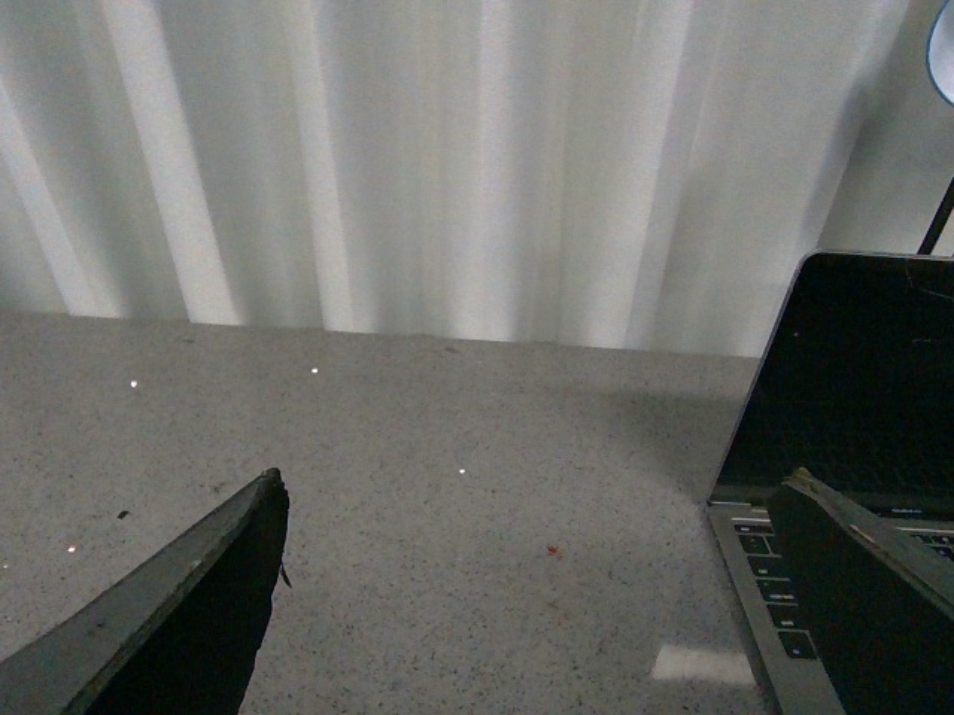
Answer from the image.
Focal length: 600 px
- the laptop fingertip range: 34.2 cm
